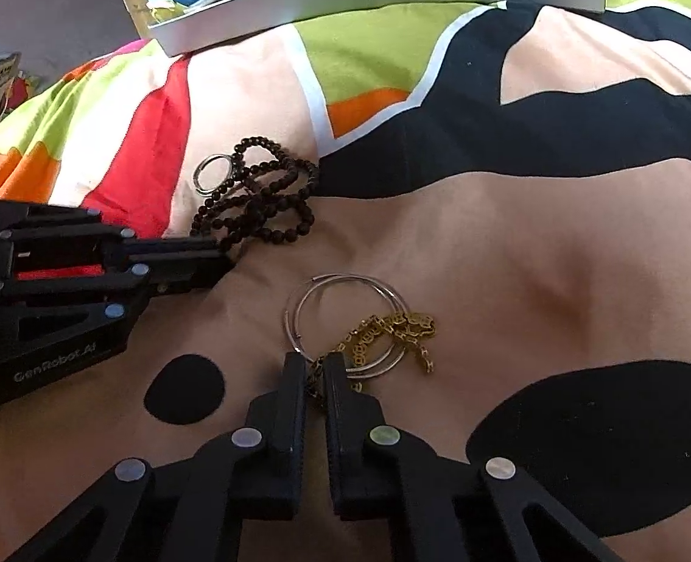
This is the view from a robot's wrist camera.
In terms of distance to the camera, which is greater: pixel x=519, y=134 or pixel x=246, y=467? Pixel x=519, y=134 is deeper.
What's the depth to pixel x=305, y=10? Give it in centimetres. I'd estimate 20.5 cm.
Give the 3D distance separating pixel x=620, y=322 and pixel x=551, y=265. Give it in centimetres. About 3.5 cm.
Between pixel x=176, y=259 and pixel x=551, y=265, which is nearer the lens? I'd say pixel x=551, y=265.
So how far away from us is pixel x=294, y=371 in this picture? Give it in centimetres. Roughly 10.5 cm.
